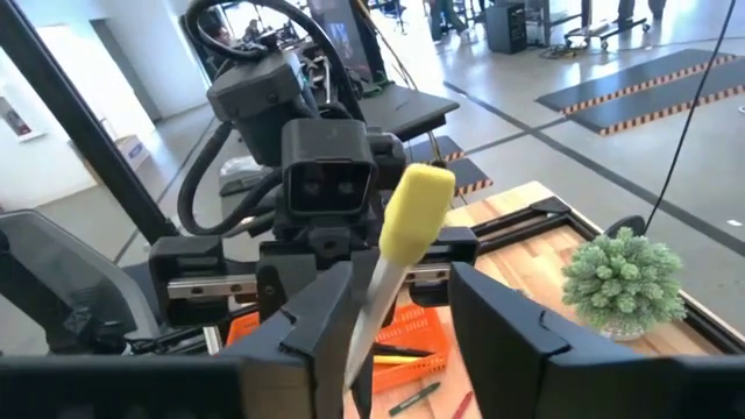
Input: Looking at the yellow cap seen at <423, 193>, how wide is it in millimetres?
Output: 14 millimetres
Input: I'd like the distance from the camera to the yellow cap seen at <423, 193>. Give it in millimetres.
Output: 91 millimetres
